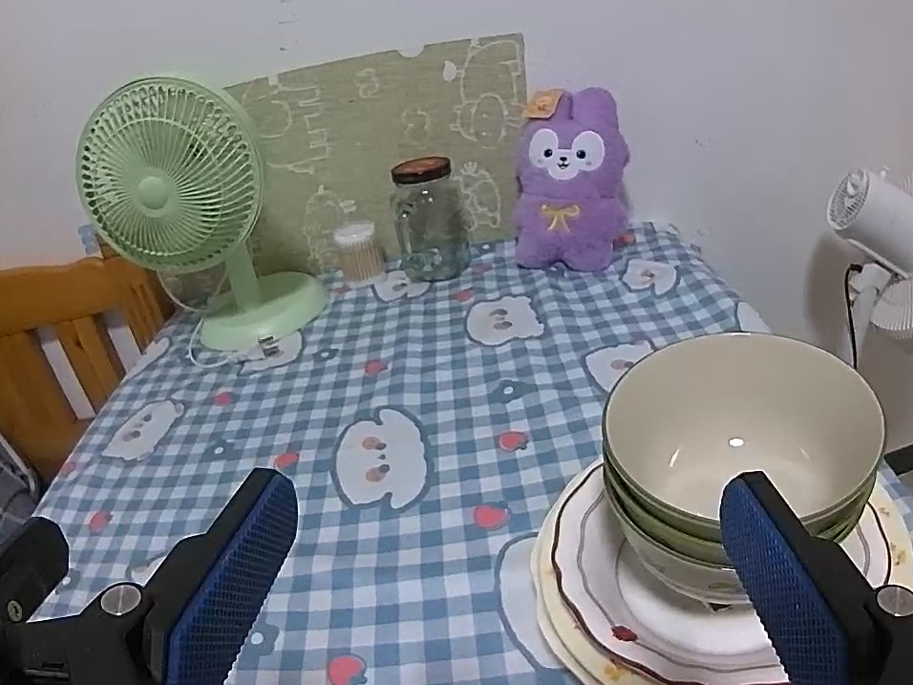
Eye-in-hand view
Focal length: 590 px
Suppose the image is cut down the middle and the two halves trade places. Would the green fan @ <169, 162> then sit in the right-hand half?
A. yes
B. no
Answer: A. yes
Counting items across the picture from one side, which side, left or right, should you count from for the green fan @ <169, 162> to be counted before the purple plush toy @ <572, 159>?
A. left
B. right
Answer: A. left
